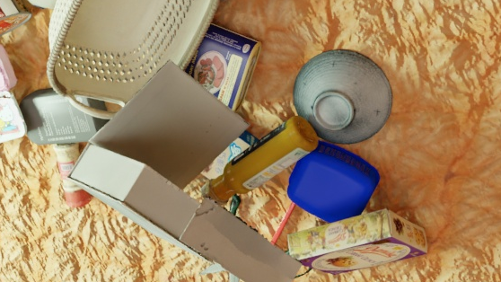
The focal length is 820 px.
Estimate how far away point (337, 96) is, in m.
1.071
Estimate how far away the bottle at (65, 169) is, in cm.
131.1
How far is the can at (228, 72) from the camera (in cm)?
114.2
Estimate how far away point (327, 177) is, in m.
1.111
